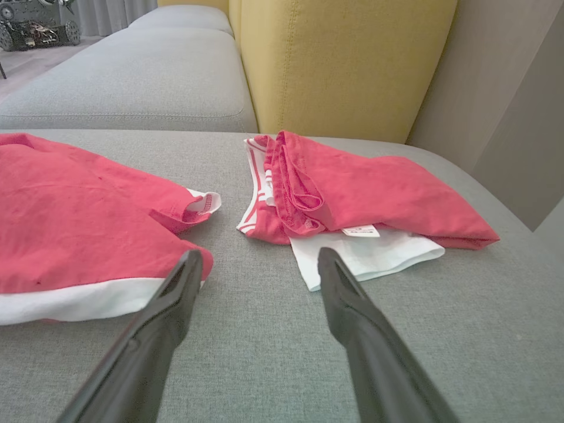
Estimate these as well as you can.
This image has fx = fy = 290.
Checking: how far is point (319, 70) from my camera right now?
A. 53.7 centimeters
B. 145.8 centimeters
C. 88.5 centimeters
A.
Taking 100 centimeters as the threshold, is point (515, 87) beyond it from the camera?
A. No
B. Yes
A.
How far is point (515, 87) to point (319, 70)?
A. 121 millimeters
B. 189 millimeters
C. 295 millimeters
C.
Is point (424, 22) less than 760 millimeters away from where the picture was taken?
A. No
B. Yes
B.
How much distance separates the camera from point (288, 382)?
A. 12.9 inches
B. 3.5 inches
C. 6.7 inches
C.
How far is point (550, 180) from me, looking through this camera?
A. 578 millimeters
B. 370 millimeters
A.
